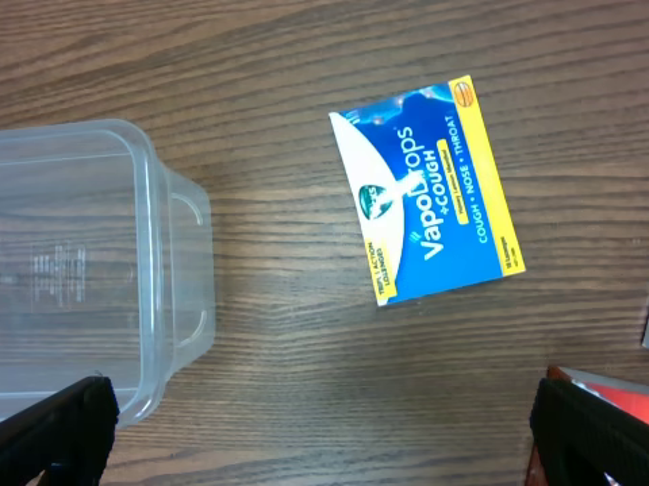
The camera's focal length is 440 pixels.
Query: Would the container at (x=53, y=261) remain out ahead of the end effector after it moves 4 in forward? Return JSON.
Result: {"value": true}
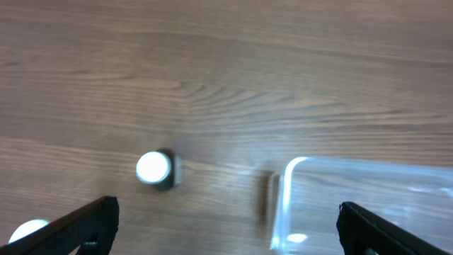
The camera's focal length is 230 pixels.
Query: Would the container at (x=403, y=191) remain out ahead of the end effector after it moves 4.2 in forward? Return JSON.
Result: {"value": true}
